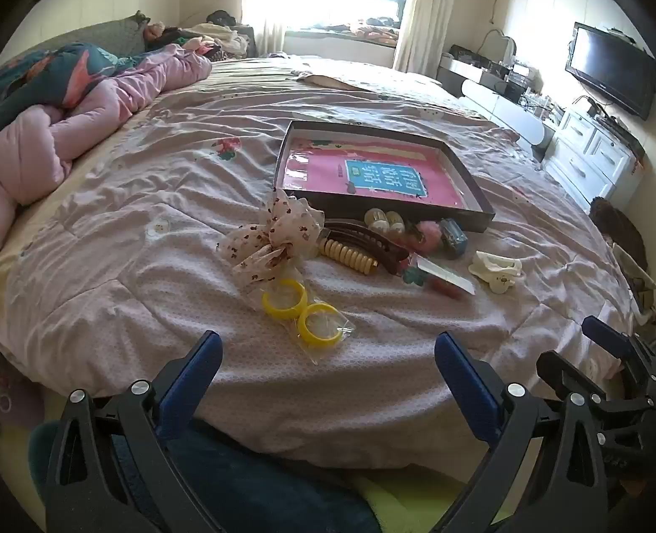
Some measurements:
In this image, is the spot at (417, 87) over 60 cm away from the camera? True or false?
true
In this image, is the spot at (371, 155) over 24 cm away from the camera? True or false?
true
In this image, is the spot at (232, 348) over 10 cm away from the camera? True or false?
true
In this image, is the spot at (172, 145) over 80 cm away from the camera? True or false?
false
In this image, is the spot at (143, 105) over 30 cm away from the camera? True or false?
true
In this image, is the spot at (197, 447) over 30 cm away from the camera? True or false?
false
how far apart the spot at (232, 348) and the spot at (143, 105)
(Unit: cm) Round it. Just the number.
91
